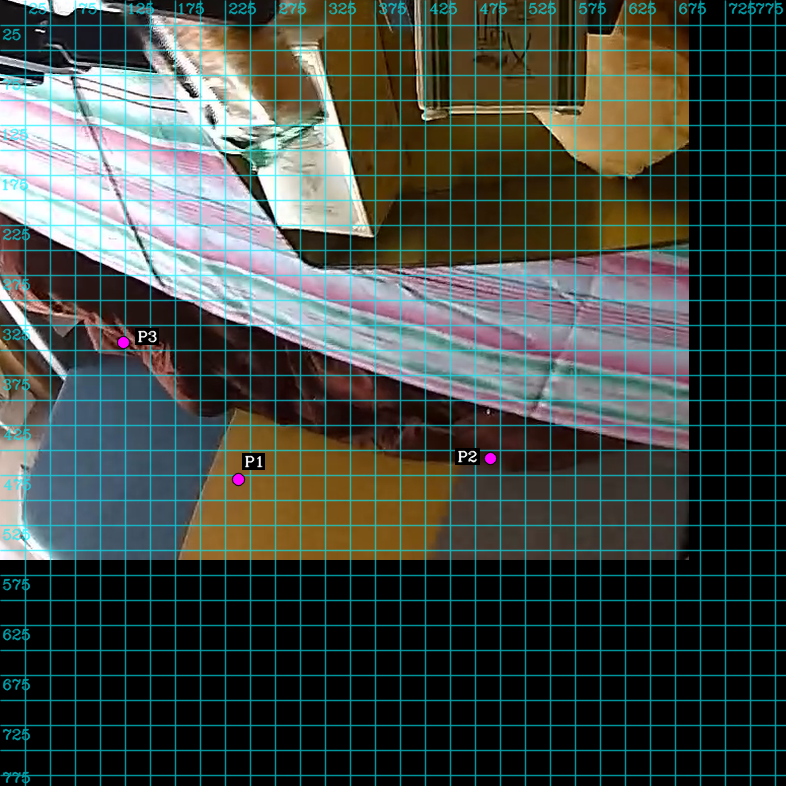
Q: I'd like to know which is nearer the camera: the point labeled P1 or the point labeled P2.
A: point labeled P2
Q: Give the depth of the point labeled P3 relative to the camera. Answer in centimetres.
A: 94.7
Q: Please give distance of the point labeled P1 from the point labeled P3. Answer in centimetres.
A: 28.4
